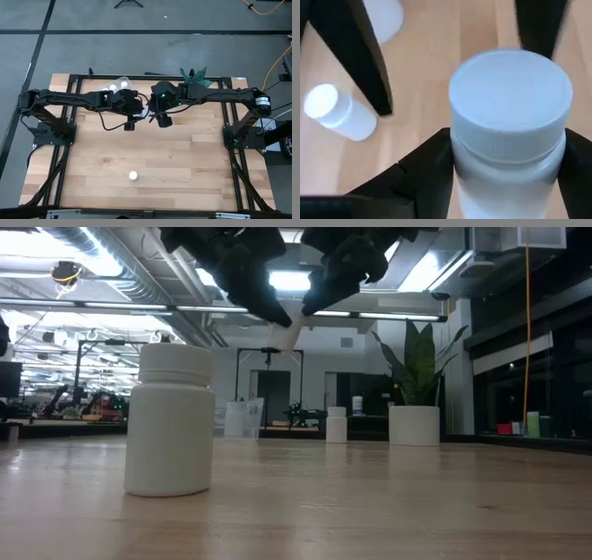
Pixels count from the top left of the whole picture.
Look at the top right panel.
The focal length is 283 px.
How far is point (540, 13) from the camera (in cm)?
9.4
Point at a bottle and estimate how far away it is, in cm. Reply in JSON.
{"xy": [508, 138], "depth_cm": 7.3}
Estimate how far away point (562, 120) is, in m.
0.075
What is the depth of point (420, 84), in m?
0.333
